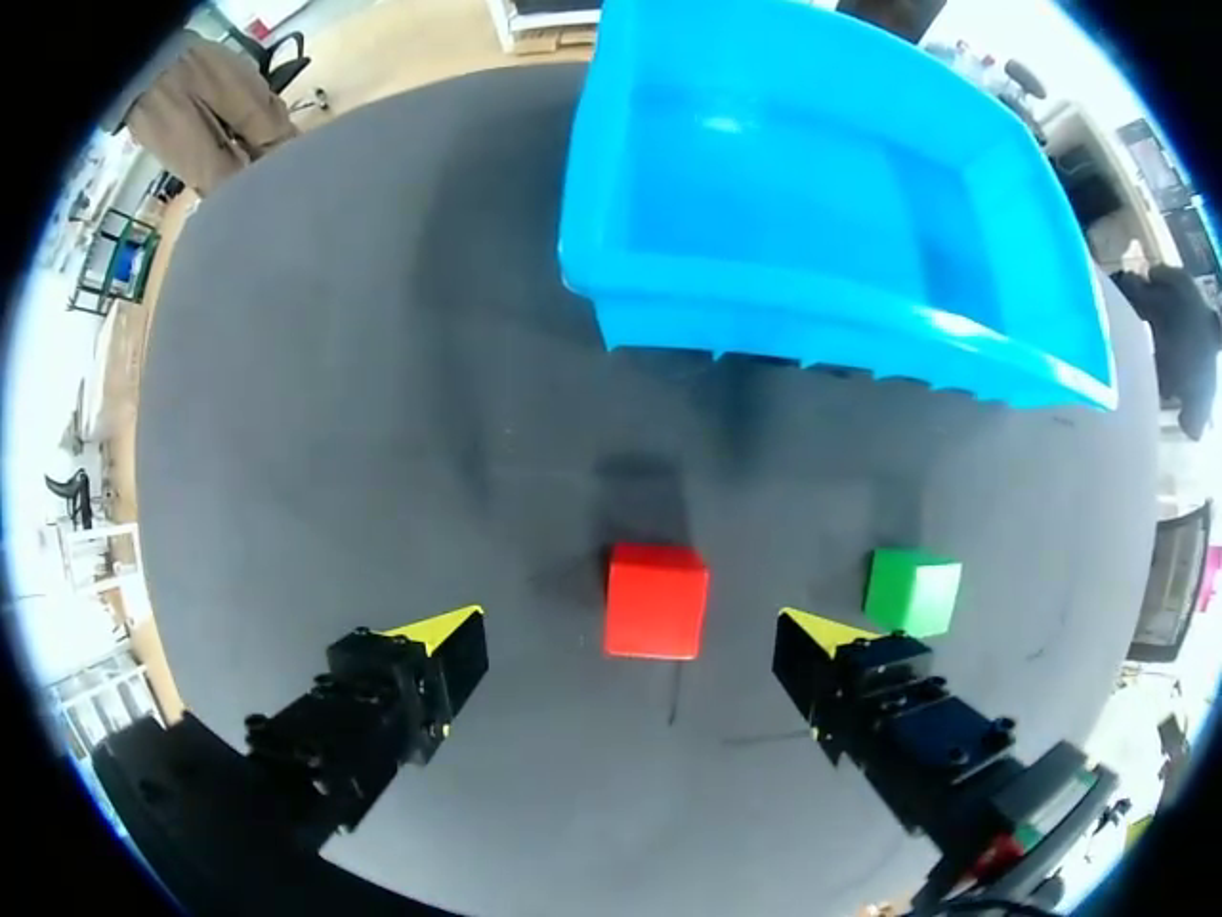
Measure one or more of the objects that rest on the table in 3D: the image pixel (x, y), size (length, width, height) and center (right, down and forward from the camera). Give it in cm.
red cube: [655, 595]; [3.2, 2.8, 2.7]; [1.3, 4.4, 12.4] cm

